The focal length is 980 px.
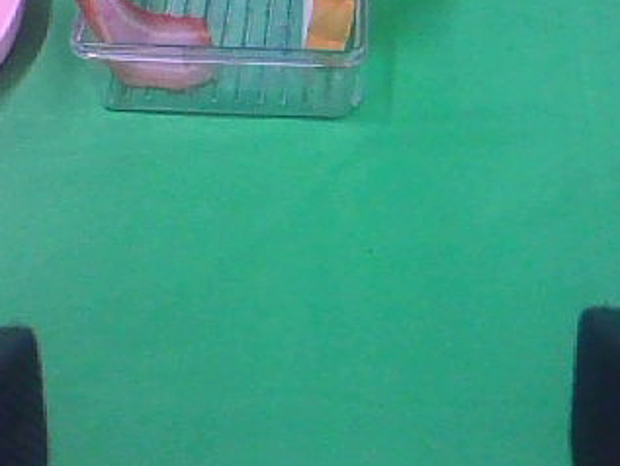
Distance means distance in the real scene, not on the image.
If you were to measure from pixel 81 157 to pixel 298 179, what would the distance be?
3.97 inches

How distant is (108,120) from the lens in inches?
18.17

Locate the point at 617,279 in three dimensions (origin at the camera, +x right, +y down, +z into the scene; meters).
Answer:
(0.128, 0.019, 0.414)

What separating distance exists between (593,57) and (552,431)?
20.2cm

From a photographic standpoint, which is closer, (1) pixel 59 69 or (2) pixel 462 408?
(2) pixel 462 408

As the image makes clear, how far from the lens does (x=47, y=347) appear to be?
394 millimetres

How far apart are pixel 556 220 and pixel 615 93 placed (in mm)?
85

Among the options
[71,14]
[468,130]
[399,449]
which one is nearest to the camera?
[399,449]

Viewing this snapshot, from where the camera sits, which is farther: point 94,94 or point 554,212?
point 94,94

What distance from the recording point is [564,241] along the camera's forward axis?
42.4 cm

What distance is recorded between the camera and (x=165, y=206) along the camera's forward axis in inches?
17.08

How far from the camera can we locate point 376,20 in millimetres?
502

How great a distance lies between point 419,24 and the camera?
50.0 cm

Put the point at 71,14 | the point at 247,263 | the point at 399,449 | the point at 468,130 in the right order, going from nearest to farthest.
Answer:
the point at 399,449 → the point at 247,263 → the point at 468,130 → the point at 71,14

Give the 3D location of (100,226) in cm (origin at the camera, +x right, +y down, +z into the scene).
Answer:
(-9.1, -0.3, 42.7)

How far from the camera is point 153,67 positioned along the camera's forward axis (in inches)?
17.79

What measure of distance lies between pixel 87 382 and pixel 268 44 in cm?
19.6

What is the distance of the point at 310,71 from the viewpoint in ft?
1.473

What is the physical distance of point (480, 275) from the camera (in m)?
0.415

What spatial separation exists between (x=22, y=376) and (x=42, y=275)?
31.2cm

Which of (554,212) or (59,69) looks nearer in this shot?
(554,212)

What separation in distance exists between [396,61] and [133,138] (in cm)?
13.6

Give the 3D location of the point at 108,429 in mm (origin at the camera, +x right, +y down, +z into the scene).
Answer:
(-75, 73, 376)
